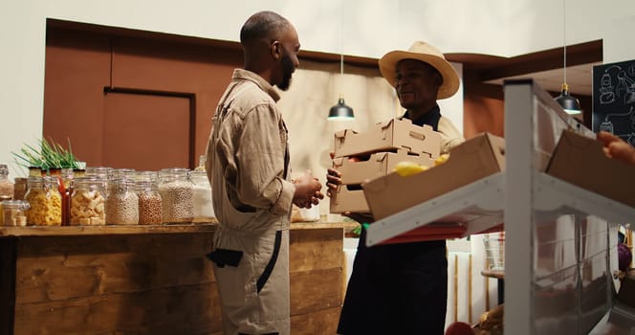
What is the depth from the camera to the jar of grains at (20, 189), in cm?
240.2
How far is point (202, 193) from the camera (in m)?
2.730
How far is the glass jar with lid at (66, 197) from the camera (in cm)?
238.3
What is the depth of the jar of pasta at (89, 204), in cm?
236.9
